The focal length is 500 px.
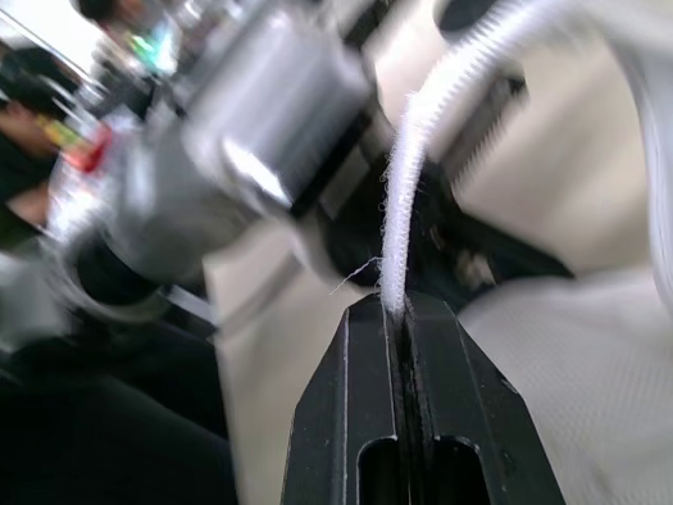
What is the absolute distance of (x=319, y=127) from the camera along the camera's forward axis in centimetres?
11.0

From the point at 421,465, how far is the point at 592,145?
0.734 ft

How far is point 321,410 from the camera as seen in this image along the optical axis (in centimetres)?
6.5

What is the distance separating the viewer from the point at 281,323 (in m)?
0.333

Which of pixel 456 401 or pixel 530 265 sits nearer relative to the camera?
pixel 456 401

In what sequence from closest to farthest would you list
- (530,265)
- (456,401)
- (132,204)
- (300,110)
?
(456,401) → (300,110) → (530,265) → (132,204)

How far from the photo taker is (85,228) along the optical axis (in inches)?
10.65

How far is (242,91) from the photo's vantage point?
0.390 ft

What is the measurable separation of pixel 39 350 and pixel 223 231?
13.6cm

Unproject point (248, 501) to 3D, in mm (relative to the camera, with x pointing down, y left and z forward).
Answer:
(135, 48, 268)

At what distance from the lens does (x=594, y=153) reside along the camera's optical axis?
0.769 feet

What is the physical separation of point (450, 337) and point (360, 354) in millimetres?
14

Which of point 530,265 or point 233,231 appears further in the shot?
point 233,231

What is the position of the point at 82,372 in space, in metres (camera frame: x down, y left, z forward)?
(0.072, 0.151, 0.303)

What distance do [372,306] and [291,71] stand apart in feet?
0.189

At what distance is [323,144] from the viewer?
0.364 feet

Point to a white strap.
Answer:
(414, 174)

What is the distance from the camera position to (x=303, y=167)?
0.366 feet
